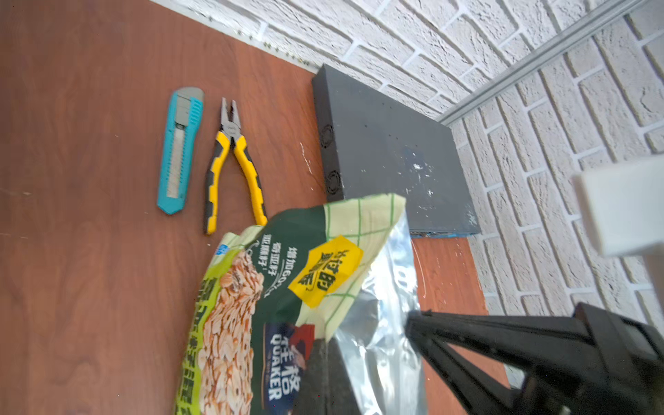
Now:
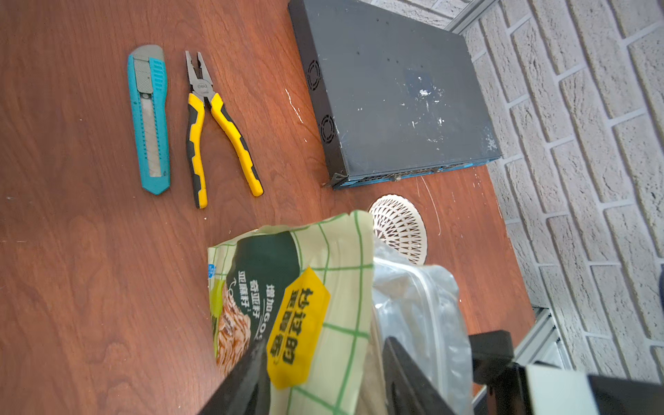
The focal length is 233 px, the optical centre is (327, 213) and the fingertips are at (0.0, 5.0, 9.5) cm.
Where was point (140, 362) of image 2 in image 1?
[107, 391]
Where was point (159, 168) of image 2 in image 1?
[177, 191]
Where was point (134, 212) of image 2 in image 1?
[142, 228]
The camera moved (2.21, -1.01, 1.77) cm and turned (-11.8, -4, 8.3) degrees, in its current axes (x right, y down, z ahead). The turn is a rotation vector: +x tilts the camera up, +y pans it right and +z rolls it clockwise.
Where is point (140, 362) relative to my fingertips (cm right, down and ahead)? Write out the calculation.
In image 1: (107, 391)
Lens distortion: small, but non-square pixels can throw off triangulation
Estimated depth ≈ 21.8 cm
Right of the camera ≈ -17.5 cm
Down from the camera ≈ 13.1 cm
Offset = (right, down, depth) - fingertips = (-17.5, 13.1, 21.8) - (0.0, 5.0, 9.5) = (-17.5, 8.1, 12.3) cm
Between the fingers? no
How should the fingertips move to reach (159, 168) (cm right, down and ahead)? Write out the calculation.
In image 1: (177, 191)
Lens distortion: small
Corrected for the turn = (177, 191) rotated by (11.8, 4, -8.3) degrees = (190, 164)
Shift in x = 190 - 159 = 31 px
Pixels from centre = 190 - 327 = -137 px
Depth = (focal length * move right - pixels from centre * move ahead) / shift = (233 * 2.21 - (-137) * 1.77) / 31 = (514.93 - (-242.49)) / 31 = 757.42 / 31 = 24.4 cm
Right of the camera ≈ -17.6 cm
Down from the camera ≈ -4.4 cm
Offset = (right, down, depth) - fingertips = (-17.6, -4.4, 24.4) - (0.0, 5.0, 9.5) = (-17.6, -9.4, 14.9) cm
Between the fingers? no
